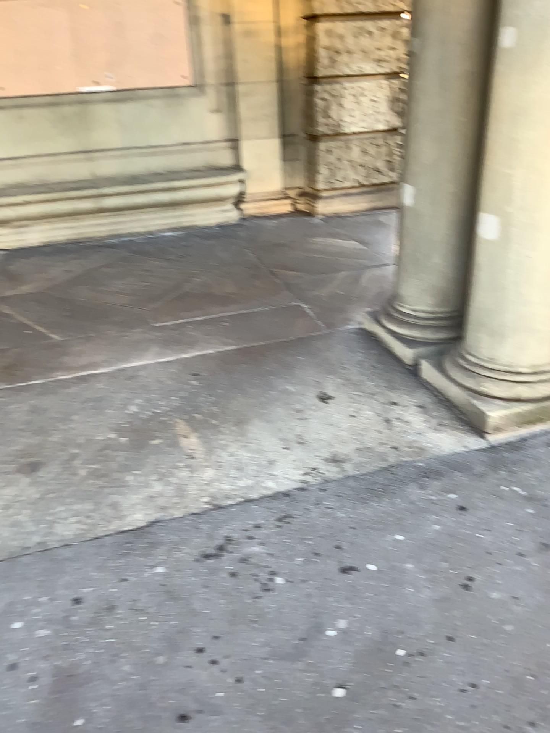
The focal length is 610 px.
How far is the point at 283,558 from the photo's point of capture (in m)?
2.05

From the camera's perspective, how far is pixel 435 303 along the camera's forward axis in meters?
3.18

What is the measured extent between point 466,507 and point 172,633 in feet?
3.72

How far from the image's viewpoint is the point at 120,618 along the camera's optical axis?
1.85 m

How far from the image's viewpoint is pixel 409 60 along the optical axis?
9.29ft

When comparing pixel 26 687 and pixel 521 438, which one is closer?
pixel 26 687

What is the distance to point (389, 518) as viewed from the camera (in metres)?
2.20

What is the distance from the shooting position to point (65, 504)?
7.66 ft

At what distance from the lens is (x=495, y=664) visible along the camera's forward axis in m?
1.67

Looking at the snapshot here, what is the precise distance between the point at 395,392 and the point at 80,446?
1497 millimetres

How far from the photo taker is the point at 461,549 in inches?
80.7

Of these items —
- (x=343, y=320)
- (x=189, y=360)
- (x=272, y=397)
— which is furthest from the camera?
(x=343, y=320)

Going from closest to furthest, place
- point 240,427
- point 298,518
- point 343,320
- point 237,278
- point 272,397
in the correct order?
point 298,518
point 240,427
point 272,397
point 343,320
point 237,278

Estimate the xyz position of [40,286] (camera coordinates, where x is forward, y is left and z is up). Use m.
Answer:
(4.63, 1.78, 0.55)

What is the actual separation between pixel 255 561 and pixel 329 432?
2.65ft

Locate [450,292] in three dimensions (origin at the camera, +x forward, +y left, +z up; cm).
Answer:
(313, -91, 34)

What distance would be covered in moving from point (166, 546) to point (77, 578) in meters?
0.30

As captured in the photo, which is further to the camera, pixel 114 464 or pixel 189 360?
pixel 189 360

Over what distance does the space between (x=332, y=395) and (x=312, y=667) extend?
1.47m

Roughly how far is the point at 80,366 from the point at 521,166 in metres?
2.41

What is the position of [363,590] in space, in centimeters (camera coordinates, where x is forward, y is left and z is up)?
(192, -28, -73)

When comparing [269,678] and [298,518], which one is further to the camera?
[298,518]

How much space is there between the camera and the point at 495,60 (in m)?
2.30
